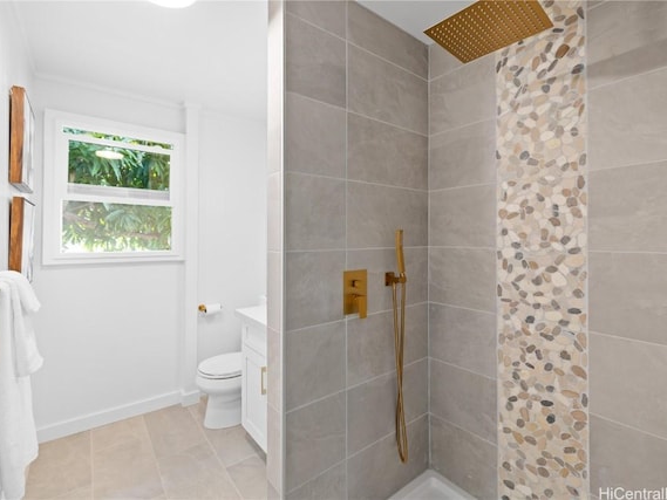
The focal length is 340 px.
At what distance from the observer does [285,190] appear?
1.21 metres

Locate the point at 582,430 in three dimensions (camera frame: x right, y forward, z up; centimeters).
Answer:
(91, 127, -66)

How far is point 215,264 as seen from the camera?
9.35 ft

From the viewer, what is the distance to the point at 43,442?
2.14 m

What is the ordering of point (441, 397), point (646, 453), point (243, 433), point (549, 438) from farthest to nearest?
point (243, 433) → point (441, 397) → point (549, 438) → point (646, 453)

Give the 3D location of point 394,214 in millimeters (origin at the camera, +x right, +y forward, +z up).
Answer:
(282, 1587, 164)

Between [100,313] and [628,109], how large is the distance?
306 cm

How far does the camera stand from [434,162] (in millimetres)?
1735

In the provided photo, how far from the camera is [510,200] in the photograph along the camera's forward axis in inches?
57.2

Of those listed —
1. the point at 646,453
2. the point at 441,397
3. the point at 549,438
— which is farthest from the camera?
the point at 441,397

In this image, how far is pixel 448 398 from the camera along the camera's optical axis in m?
1.70

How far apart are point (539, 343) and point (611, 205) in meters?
0.57

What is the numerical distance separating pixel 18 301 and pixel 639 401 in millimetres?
2105

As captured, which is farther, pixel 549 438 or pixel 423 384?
pixel 423 384

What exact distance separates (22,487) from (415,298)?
65.7 inches

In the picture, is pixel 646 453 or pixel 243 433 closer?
pixel 646 453

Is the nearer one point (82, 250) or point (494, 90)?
point (494, 90)

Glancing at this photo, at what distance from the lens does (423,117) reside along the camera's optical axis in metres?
1.73

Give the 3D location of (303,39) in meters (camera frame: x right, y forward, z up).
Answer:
(-0.12, 1.26, 0.79)

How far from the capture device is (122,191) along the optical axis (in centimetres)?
248

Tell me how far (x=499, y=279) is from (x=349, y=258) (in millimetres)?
665

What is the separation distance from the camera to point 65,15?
1605 millimetres

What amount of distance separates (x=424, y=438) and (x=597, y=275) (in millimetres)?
1124
